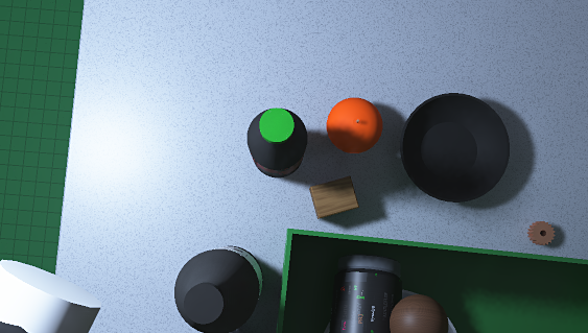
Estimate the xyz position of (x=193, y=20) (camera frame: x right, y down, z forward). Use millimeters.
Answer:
(-118, -173, 908)

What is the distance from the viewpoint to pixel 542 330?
88.2 cm

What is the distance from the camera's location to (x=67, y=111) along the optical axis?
1.716 metres

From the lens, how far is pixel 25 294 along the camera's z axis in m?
0.557

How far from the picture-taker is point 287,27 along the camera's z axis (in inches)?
35.81

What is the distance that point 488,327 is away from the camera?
881 mm

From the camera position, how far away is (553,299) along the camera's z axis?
0.885 metres

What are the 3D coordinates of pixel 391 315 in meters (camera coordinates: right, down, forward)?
(0.094, 0.145, 0.750)

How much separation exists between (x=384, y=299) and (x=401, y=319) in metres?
0.040

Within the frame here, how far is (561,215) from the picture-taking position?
2.940 feet

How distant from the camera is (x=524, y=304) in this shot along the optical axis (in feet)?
2.900
